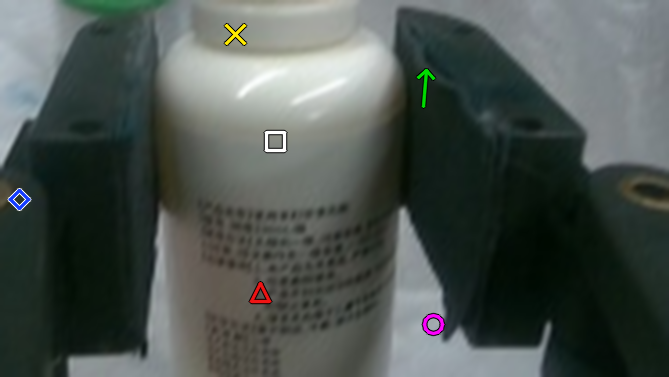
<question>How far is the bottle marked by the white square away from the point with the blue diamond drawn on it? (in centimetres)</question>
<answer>Looks like 2.7 cm.</answer>
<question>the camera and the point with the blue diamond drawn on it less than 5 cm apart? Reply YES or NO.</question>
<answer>NO</answer>
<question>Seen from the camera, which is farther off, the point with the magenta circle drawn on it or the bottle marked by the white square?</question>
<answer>The point with the magenta circle drawn on it, it's more distant.</answer>
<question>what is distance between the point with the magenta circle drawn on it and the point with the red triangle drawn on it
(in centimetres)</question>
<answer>Approximately 12.2 cm.</answer>
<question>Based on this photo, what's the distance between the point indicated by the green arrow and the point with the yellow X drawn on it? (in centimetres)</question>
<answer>That's roughly 2.2 cm.</answer>
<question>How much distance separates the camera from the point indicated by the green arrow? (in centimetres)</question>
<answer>Roughly 8.8 cm from the viewpoint.</answer>
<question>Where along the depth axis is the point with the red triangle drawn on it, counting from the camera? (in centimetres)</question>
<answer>Depth: 9.9 cm.</answer>
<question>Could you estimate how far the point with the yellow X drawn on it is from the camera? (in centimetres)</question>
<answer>Around 8.2 cm.</answer>
